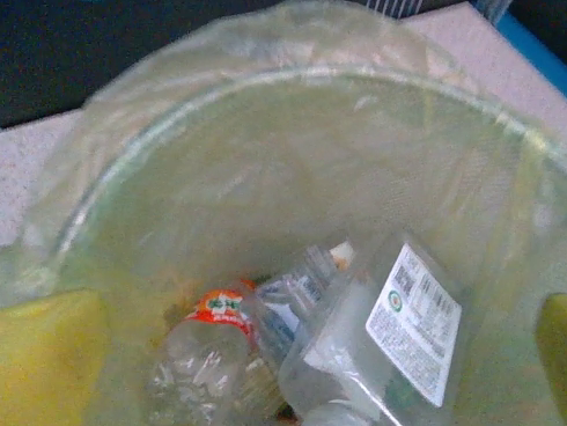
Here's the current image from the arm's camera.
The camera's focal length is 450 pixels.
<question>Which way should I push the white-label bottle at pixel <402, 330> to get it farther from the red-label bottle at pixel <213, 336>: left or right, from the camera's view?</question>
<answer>right</answer>
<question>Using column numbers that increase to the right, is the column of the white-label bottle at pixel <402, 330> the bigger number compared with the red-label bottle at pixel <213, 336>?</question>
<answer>yes</answer>
